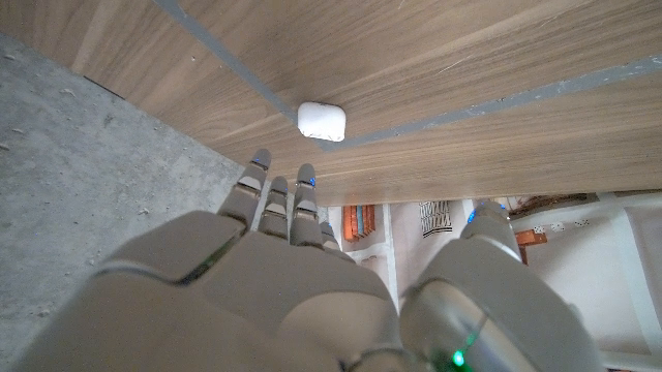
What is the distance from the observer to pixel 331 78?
239 millimetres

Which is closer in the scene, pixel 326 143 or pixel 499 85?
pixel 499 85

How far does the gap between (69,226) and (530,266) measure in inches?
26.26

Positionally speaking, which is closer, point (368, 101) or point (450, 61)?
point (450, 61)

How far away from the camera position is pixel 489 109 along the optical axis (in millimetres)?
244

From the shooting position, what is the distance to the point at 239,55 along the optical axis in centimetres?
23.2

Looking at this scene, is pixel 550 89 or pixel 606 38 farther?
pixel 550 89

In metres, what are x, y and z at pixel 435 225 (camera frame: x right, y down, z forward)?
(0.218, 0.064, 0.499)

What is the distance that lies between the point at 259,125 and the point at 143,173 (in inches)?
7.40

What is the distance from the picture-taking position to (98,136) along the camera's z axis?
1.015 ft

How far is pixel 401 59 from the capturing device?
208 mm

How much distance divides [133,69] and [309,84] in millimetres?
212

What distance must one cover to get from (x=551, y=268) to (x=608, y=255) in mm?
68

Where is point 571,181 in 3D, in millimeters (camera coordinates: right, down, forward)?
(354, -18, 346)

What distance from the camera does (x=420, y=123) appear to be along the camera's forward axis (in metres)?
0.281

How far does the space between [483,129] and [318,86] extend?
200mm

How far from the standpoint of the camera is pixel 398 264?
20.32 inches

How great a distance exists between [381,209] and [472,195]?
200 millimetres

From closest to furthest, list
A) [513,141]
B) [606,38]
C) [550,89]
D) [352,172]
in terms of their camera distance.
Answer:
1. [606,38]
2. [550,89]
3. [513,141]
4. [352,172]

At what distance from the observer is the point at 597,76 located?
0.195 meters

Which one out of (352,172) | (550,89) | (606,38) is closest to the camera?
(606,38)

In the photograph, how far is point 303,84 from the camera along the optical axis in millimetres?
253

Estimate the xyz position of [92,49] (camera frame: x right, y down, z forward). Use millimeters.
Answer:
(-267, -147, 253)
